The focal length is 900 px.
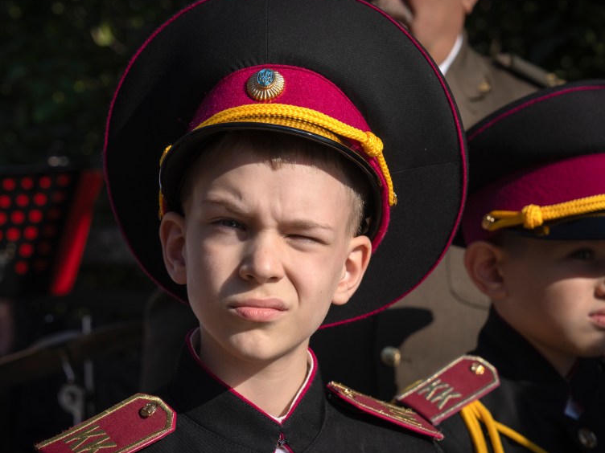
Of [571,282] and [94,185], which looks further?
[94,185]

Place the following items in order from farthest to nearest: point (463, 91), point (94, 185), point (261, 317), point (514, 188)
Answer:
point (94, 185) → point (463, 91) → point (514, 188) → point (261, 317)

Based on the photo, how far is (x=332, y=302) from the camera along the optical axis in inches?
66.1

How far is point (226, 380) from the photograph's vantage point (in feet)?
5.32

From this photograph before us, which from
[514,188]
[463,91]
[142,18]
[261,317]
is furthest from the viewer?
[142,18]

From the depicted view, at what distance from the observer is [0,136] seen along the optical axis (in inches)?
221

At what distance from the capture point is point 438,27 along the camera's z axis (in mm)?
2674

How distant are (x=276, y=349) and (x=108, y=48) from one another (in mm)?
3871

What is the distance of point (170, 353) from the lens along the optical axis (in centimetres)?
268

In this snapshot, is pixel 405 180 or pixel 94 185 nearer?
pixel 405 180

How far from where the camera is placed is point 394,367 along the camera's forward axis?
95.2 inches

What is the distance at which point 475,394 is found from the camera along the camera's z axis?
2.07 metres

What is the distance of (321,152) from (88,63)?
12.5 feet

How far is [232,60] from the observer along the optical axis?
161cm

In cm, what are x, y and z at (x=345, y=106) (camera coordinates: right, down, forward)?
(8, -22, 161)

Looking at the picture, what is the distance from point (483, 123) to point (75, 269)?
7.69 feet

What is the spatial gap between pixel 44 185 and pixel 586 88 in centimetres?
235

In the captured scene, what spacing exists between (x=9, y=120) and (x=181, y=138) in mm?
4435

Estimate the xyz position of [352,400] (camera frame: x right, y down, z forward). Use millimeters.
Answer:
(100, 347, 1788)

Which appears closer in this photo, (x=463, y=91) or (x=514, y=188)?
(x=514, y=188)

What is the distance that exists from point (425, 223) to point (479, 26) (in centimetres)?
252

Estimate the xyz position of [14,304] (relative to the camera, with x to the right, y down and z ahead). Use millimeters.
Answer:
(-1573, 428, 4863)

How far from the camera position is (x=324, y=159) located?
1.56 metres
